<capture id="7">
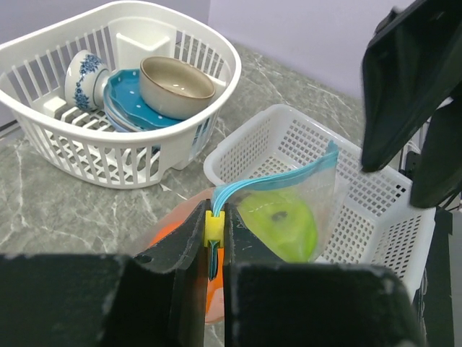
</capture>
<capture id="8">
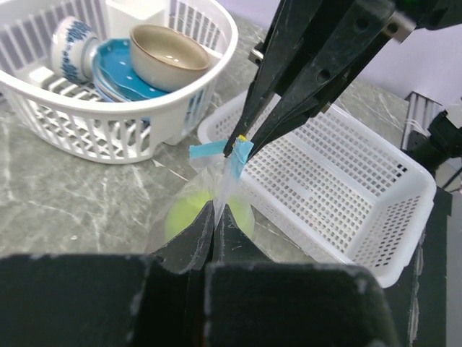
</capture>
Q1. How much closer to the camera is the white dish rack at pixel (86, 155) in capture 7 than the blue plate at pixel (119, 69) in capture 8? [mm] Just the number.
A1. 90

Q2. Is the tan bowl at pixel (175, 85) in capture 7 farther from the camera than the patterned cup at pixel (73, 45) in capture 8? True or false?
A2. true

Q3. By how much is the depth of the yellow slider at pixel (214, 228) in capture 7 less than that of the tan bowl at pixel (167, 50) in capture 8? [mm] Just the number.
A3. 435

